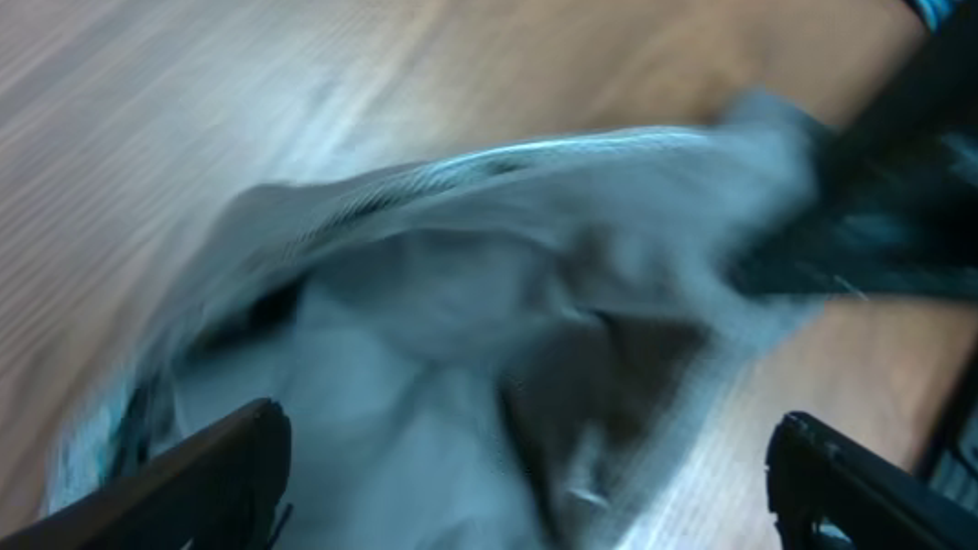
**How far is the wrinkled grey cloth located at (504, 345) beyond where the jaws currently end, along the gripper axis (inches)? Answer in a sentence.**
In the gripper's forward direction, the gap from the tips to the wrinkled grey cloth located at (504, 345) measures 8 in.

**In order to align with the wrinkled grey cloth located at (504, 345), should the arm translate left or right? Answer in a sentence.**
In the photo, the wrinkled grey cloth located at (504, 345) is found to the left of the gripper.

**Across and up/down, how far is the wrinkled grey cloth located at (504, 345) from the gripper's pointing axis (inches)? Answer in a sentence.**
The in-plane displacement from the gripper axis to the wrinkled grey cloth located at (504, 345) amounts to 1 in left and 6 in down.

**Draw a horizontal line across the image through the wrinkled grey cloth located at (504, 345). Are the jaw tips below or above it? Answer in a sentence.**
The jaw tips appear below the wrinkled grey cloth located at (504, 345) in the image.

